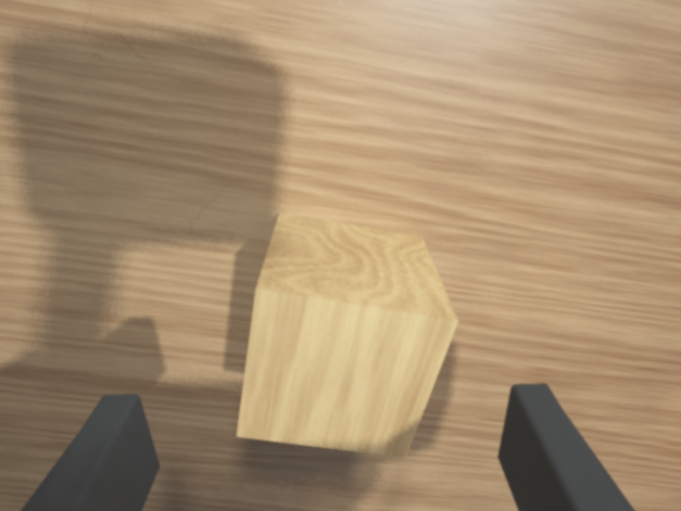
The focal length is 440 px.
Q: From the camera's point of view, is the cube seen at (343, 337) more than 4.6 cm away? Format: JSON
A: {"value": true}
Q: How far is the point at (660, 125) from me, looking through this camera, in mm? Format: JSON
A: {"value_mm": 112}
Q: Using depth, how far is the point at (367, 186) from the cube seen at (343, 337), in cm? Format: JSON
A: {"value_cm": 4.5}
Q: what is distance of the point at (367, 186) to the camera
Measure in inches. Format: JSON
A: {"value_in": 4.6}
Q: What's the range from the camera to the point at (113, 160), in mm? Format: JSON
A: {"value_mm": 114}
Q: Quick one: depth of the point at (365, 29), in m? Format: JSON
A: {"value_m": 0.101}
